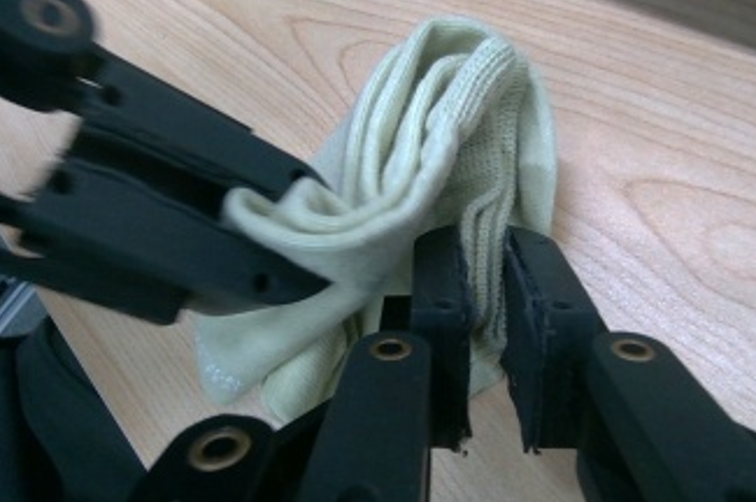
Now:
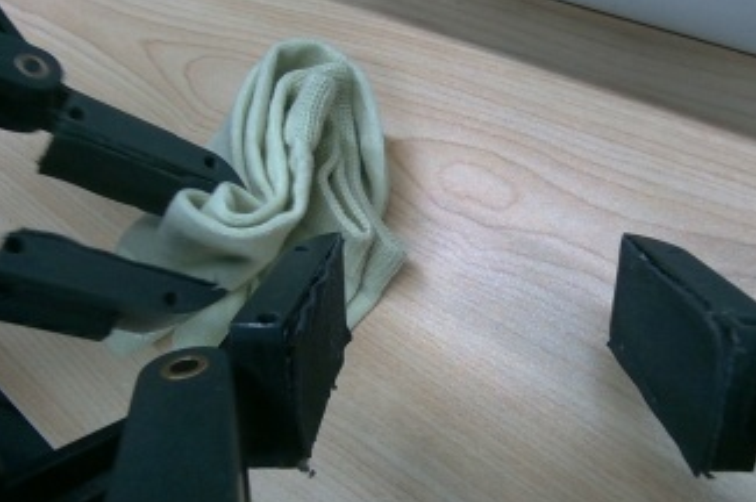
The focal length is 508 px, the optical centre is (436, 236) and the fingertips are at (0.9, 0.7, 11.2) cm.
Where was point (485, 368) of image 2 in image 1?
out of view
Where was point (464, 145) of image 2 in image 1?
[740, 197]
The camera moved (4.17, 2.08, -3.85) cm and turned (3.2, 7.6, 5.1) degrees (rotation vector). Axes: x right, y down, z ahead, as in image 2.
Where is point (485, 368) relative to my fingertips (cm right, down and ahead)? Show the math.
In image 1: out of view, so can't triangulate
Depth by eye ~ 12.9 cm
Right of the camera = (x - centre x) * depth / focal length = (485 - 436) * 12.9 / 508 = 1.2 cm
Down from the camera = (y - centre y) * depth / focal length = (368 - 236) * 12.9 / 508 = 3.4 cm
From the fingertips = (right, down, depth) - fingertips = (1.2, 3.4, 12.9) - (0.9, 0.7, 11.2) = (0.3, 2.7, 1.7) cm
Between the fingers? no
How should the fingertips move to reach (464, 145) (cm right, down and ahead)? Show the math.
In image 1: (740, 197)
Lens distortion: small
With the camera's turn undone = (740, 197) rotated by (-3.2, -7.6, -5.1) degrees = (651, 205)
Parallax in x = 651 - 464 = 187 px
Pixels from centre = 651 - 436 = 215 px
Depth = (focal length * move right - pixels from centre * move ahead) / parallax = (508 * 4.17 - 215 * (-3.85)) / 187 = (2118.36 - (-827.75)) / 187 = 2946.11 / 187 = 15.8 cm
Right of the camera = (x - centre x) * depth / focal length = (464 - 436) * 15.8 / 508 = 0.9 cm
Down from the camera = (y - centre y) * depth / focal length = (145 - 236) * 15.8 / 508 = -2.8 cm
From the fingertips = (right, down, depth) - fingertips = (0.9, -2.8, 15.8) - (0.9, 0.7, 11.2) = (0.0, -3.5, 4.6) cm
Between the fingers? no
